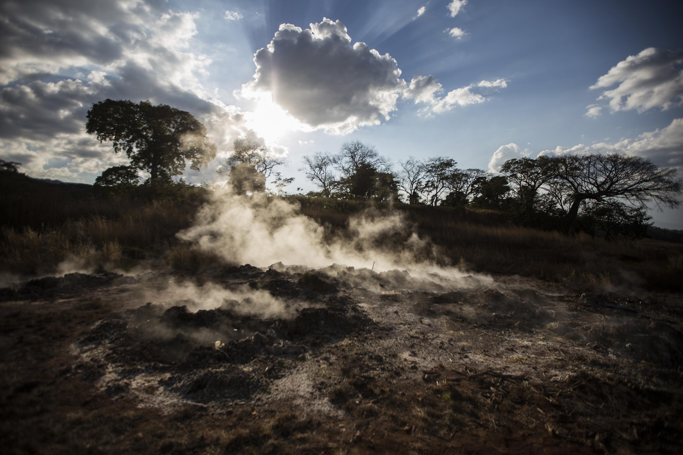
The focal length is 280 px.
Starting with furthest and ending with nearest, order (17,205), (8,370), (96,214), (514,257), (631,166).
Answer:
(631,166) > (514,257) > (96,214) > (17,205) > (8,370)

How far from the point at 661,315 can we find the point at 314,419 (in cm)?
630

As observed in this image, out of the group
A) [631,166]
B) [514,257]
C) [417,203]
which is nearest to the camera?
[514,257]

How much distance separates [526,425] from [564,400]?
0.59 m

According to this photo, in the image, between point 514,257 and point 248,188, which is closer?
point 514,257

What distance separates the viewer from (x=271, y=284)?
4988mm

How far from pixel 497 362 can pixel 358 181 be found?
101 ft

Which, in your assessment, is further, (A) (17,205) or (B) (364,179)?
(B) (364,179)

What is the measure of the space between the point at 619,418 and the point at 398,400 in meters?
1.73

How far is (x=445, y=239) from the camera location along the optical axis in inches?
495

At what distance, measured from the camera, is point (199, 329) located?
3.25m

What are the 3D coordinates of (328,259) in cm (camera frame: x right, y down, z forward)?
(-41, 101, 888)

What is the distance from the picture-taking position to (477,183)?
3312cm

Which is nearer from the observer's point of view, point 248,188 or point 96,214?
point 96,214

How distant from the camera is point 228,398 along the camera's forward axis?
2225mm

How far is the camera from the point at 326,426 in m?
2.02

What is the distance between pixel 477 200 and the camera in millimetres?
31344

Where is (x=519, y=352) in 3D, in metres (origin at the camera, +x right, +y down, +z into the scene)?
(2.16, 1.51, 3.36)

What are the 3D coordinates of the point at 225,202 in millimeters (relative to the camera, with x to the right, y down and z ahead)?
(-5280, -1120, 12539)

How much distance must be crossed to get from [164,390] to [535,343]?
4.16 m

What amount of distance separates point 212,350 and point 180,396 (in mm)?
613

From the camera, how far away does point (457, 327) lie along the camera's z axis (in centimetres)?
405

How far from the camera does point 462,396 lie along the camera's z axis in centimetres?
244
